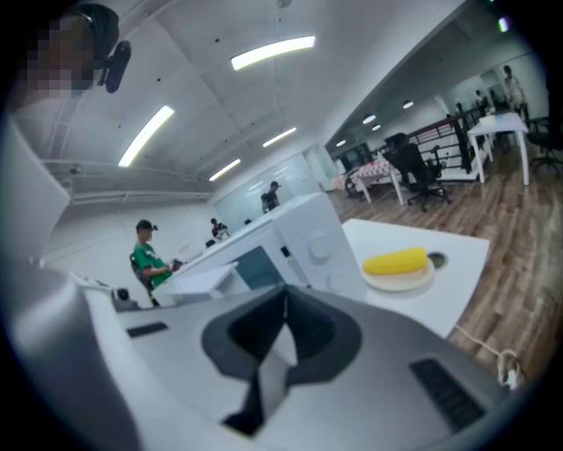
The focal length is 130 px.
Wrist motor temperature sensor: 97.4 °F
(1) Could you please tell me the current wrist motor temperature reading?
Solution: 97.4 °F
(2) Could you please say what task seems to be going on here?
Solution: The gripper seems to be getting ready to handle food near a microwave, perhaps to heat it.
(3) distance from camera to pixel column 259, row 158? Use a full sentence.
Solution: From where the picture was taken, pixel column 259, row 158 is about 4.98 m away.
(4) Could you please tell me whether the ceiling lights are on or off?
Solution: They are on.
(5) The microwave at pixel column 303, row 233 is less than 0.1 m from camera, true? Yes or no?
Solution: no
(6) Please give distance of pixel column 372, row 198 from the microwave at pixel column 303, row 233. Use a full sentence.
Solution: The 3D distance between pixel column 372, row 198 and the microwave at pixel column 303, row 233 comes to 3.34 m.
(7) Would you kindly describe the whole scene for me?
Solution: This is a wide-angle view of a bright, open office-like room with white walls, a wood-look floor, desks and black office chairs. In front of the gripper are a white microwave-like appliance and a white table holding a yellow, elongated item that looks like corn on a plate. Several people are in the background, including one in a green shirt and a dark cap.
